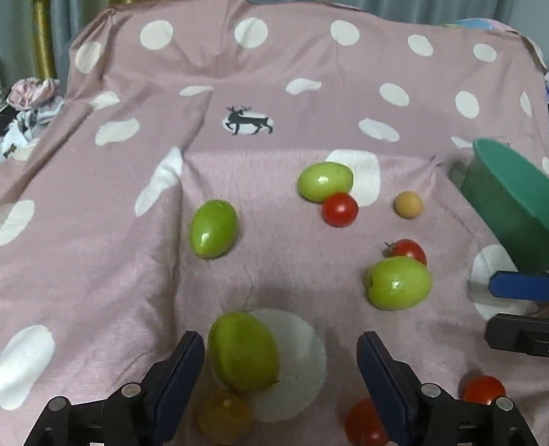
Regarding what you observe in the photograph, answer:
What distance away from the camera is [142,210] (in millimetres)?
214

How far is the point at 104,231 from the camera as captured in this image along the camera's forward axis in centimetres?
20.5

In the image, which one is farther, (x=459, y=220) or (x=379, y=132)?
(x=379, y=132)

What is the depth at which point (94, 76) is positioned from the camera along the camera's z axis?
1.324 ft

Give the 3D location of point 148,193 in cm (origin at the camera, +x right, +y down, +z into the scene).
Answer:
(-10.4, -2.7, 21.1)

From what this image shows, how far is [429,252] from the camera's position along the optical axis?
0.701 feet

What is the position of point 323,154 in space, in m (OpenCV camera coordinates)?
(0.047, -0.069, 0.264)

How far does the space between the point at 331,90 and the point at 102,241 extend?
0.455 metres

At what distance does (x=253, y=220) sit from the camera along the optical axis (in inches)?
8.98

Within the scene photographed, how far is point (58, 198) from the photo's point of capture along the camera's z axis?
23.1 centimetres

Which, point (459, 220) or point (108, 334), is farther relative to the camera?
point (459, 220)

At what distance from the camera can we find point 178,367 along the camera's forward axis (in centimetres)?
7.9

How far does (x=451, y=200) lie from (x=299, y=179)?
0.518ft

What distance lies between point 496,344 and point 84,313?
0.245m

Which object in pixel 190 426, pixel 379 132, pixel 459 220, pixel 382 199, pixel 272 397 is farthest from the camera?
pixel 379 132

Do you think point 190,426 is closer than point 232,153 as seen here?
Yes

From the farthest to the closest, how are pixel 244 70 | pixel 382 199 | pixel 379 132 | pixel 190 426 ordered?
pixel 244 70, pixel 379 132, pixel 382 199, pixel 190 426

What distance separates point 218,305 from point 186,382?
3.45 inches

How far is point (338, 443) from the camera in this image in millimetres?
109

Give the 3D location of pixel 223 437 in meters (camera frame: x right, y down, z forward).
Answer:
(-0.025, 0.098, 0.097)

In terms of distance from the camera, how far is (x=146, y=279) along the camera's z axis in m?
0.143

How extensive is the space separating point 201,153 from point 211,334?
6.82 inches

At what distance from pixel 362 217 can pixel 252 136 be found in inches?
6.68
